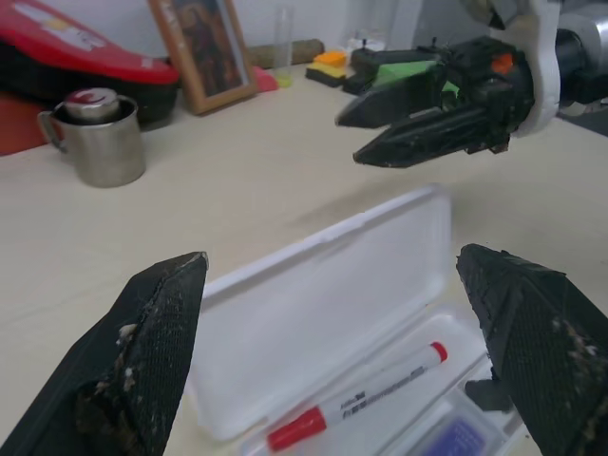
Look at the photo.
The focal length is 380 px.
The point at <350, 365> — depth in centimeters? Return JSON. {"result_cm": 24.5}
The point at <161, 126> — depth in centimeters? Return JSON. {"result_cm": 50.0}
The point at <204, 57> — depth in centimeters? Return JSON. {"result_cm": 52.2}
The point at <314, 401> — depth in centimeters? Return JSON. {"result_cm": 22.3}
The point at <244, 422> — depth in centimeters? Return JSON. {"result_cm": 20.5}
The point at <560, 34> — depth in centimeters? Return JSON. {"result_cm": 22.2}
